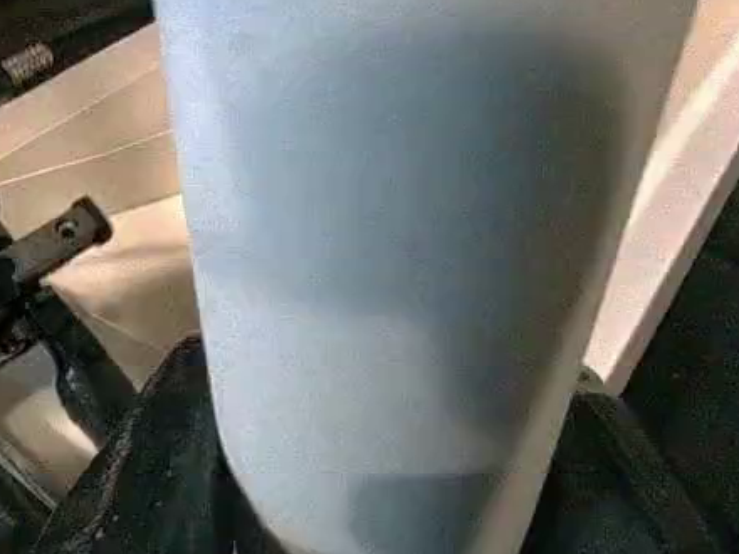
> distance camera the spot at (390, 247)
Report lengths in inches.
2.0 inches
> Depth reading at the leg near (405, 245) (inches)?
2.0 inches
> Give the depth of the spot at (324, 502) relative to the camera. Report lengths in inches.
2.6 inches
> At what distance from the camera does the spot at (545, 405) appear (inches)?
2.6 inches
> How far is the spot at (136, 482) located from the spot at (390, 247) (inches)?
1.4 inches
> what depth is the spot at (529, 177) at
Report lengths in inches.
1.9 inches
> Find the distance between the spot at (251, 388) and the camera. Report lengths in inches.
2.5 inches
